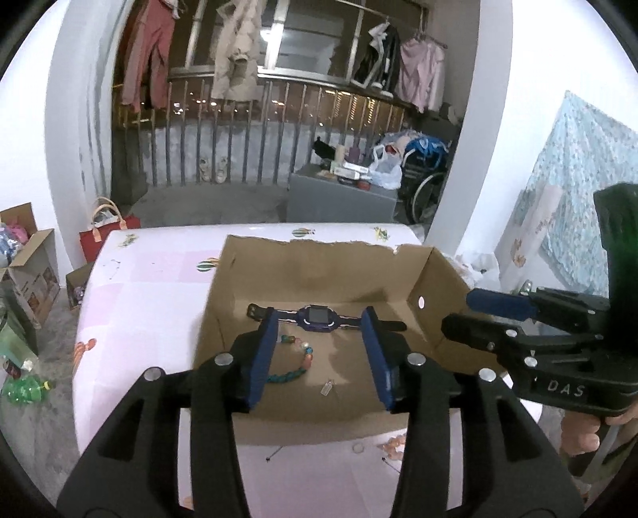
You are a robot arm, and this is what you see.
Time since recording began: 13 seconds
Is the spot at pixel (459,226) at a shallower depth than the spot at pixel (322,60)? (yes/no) Yes.
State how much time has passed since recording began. 13 seconds have passed since recording began.
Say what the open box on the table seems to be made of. It seems to be made of cardboard.
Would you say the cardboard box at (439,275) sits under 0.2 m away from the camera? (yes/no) No.
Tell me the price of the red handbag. I can't tell the price of the handbag from the photo.
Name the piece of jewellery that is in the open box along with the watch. A beaded bracelet is in the box with the watch.
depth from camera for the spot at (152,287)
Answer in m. The spot at (152,287) sits about 0.33 m away.
